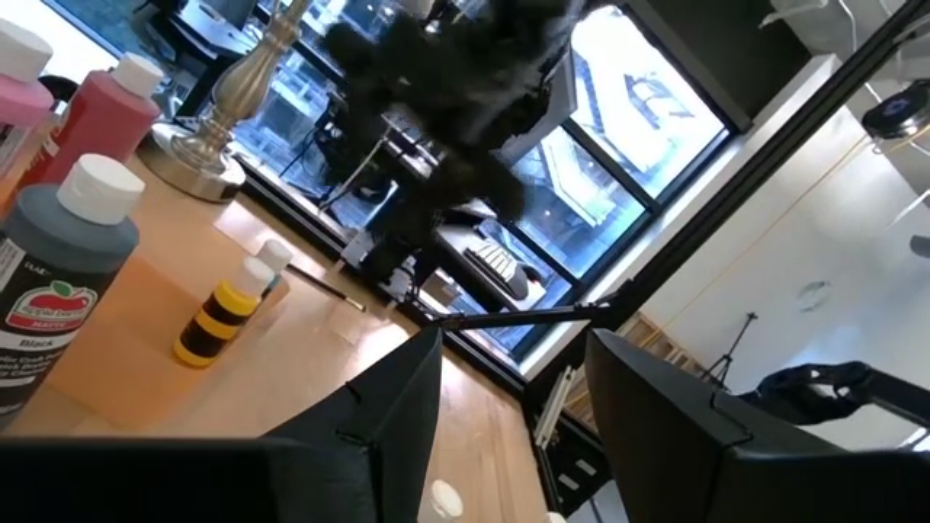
end effector lateral offset to the bottle at (234, 299) ... 7.7 inches left
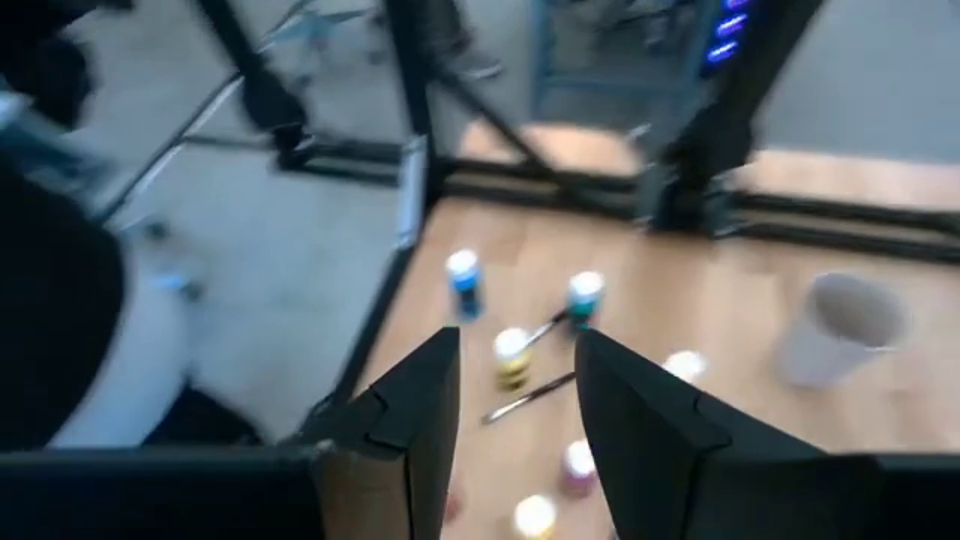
end effector lateral offset to the blue-capped bottle at (461, 261) ... 1.2 inches left
